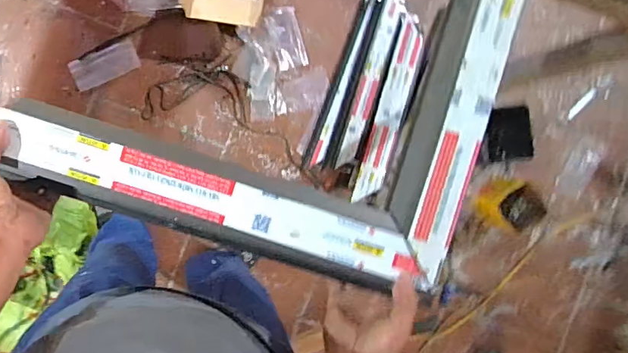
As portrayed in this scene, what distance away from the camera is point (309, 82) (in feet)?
4.46

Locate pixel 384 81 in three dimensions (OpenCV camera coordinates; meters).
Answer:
(0.192, -0.268, 1.322)

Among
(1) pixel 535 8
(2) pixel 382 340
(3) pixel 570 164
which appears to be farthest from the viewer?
(3) pixel 570 164

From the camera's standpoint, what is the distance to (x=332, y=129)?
4.399 ft

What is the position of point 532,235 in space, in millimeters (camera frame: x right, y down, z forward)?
(661, 178, 1506)

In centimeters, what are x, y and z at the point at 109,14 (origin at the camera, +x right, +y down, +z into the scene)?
(-58.3, -46.1, 124.7)

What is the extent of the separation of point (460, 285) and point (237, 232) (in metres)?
1.24

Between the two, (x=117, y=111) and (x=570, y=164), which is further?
(x=570, y=164)

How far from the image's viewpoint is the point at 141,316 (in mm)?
426

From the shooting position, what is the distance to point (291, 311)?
1343 mm

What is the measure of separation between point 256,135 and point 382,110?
36.5 centimetres

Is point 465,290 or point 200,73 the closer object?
point 200,73

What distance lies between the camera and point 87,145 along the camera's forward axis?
44.8 centimetres

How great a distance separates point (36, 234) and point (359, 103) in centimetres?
101.1

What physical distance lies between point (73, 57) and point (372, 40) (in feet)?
2.76

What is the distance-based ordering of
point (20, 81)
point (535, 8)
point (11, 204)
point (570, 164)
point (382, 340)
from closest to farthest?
point (11, 204)
point (382, 340)
point (535, 8)
point (20, 81)
point (570, 164)

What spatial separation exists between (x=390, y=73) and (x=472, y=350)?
901 millimetres

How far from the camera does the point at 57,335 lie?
0.44 metres

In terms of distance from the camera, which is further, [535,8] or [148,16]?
[148,16]

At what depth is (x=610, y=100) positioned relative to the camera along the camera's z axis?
154.6 centimetres

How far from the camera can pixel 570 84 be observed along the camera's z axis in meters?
1.47

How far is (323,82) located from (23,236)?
104.1cm

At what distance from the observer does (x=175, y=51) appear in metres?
1.28
